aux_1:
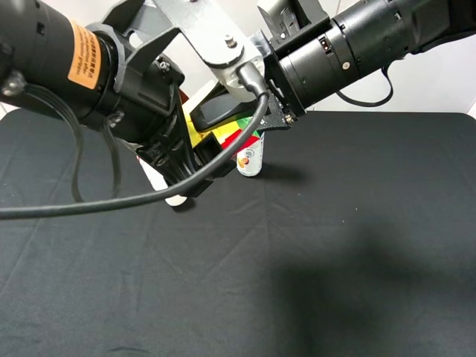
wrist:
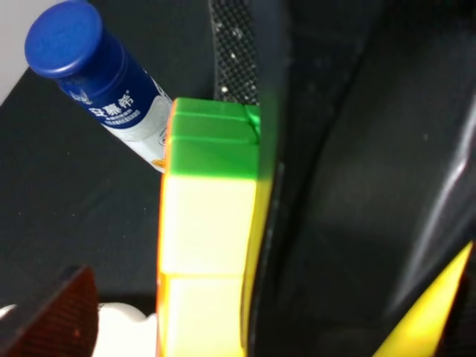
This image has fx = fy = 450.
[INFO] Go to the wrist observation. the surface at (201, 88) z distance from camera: 43.8cm
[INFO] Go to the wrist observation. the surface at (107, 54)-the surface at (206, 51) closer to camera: The surface at (107, 54)
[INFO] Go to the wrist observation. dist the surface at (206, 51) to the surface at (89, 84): 20.8cm
